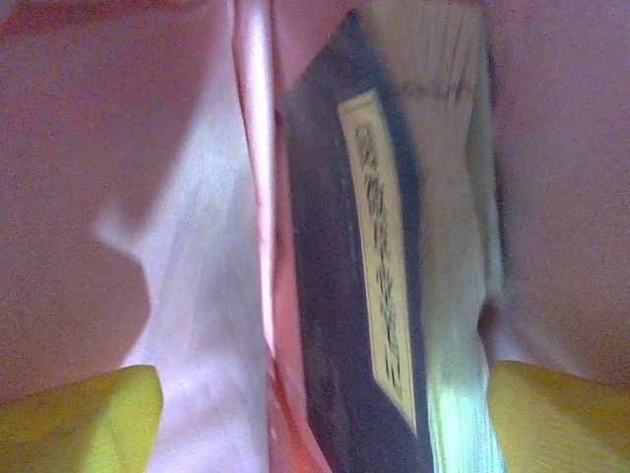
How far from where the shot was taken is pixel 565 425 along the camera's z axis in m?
0.066

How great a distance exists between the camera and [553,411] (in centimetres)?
6.9

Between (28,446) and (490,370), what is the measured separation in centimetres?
9.4

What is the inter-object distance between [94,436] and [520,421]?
8.3 centimetres

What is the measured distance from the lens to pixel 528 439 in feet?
0.254

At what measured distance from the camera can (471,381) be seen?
0.097 meters

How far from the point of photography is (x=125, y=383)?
80mm

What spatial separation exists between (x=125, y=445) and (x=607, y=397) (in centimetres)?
9.3

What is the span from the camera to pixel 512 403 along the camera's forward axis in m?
0.083

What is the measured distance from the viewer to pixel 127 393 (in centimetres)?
7.9

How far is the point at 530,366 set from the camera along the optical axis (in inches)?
3.27

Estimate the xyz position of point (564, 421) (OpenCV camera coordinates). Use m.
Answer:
(0.043, 0.031, 0.066)

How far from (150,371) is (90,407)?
19mm

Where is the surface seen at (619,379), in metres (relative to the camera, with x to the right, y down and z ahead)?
(0.061, 0.028, 0.077)
